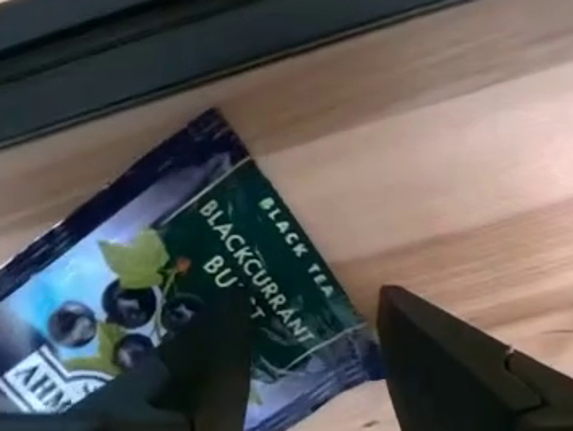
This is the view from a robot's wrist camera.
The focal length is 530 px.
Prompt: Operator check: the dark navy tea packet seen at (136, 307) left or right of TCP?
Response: left

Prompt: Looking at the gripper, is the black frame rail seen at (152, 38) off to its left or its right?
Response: left

